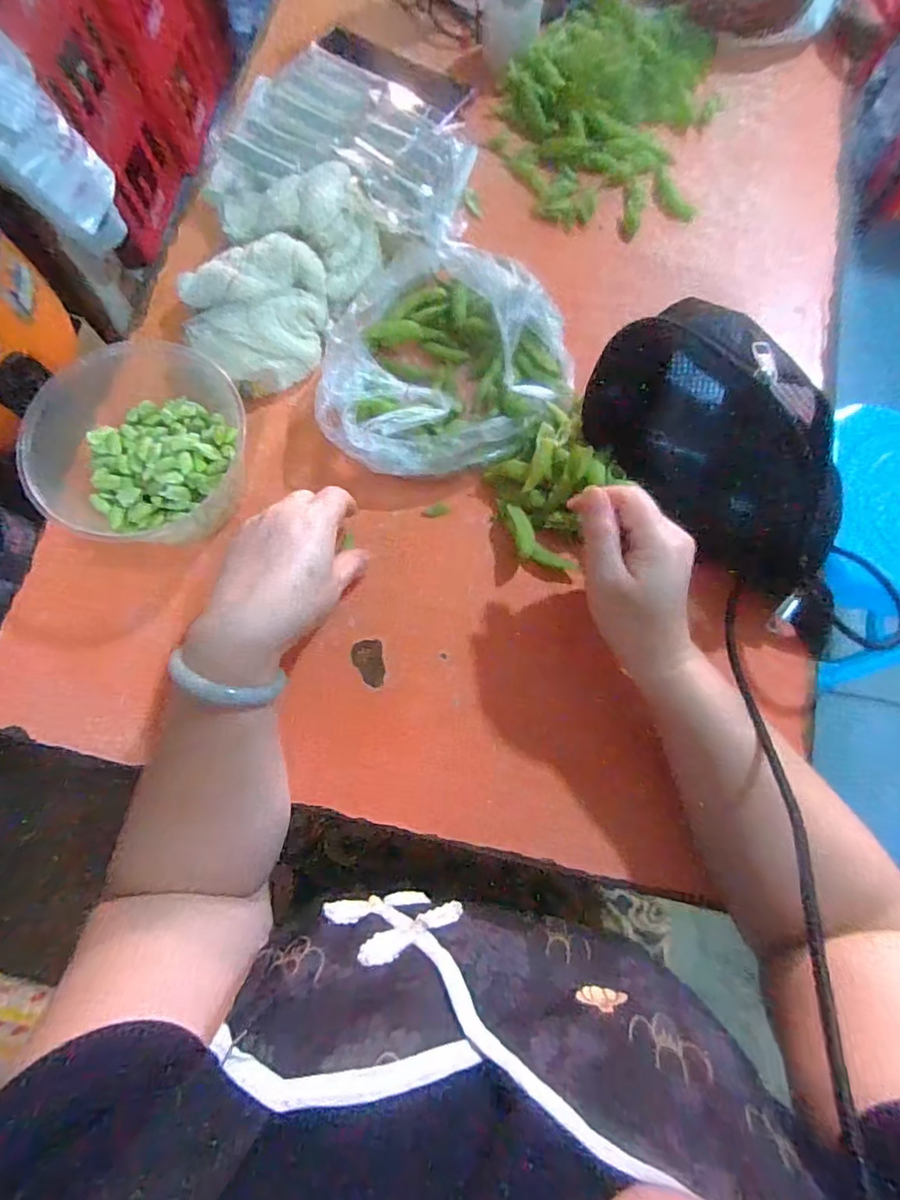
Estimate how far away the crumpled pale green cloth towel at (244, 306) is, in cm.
43.6
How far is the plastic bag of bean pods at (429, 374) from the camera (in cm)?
43.0
